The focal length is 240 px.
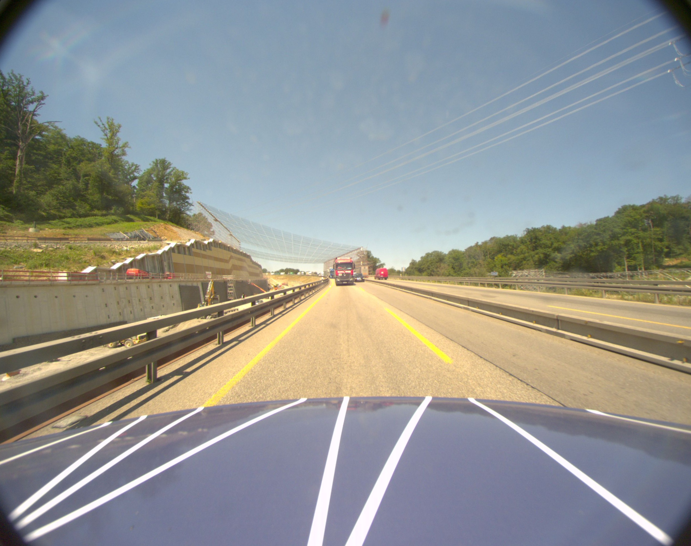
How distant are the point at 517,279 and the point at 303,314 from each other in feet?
54.1

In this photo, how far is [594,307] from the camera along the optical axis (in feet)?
32.1

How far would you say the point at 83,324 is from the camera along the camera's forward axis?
30.7m

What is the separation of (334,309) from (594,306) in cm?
1084

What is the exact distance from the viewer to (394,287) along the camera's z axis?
2350cm

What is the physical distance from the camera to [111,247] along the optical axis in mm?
49074

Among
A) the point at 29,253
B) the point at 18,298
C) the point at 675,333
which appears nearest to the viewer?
the point at 675,333

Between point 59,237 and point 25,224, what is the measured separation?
16.2 meters

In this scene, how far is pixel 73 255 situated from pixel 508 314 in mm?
60793

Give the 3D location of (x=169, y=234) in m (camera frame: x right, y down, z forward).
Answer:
(-55.69, -12.95, 76.00)

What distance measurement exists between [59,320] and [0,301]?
5308mm

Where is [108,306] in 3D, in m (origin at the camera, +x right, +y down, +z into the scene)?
(-34.21, 4.36, 34.78)

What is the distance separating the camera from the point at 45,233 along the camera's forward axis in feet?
154

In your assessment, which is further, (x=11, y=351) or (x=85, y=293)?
(x=85, y=293)

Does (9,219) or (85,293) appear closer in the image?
(85,293)

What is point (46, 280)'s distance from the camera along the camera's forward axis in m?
27.2

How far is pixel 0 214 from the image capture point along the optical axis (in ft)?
150

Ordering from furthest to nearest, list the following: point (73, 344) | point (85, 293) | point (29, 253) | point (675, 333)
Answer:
point (29, 253), point (85, 293), point (73, 344), point (675, 333)

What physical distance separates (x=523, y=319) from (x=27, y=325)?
42520mm

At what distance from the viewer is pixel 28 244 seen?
124 feet

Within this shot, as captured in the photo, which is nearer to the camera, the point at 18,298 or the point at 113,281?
the point at 18,298

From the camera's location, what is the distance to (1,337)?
912 inches

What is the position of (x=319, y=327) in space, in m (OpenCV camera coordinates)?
(-0.89, 1.66, 7.84)
